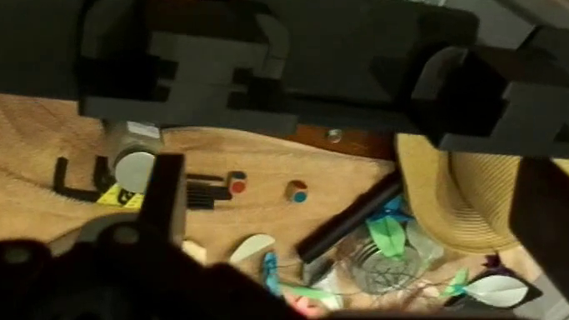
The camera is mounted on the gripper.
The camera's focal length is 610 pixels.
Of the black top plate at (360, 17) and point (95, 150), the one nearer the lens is the black top plate at (360, 17).
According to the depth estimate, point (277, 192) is 724 millimetres from the camera.
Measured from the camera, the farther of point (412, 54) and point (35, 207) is point (35, 207).
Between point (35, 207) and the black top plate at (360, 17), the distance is 451 millimetres.
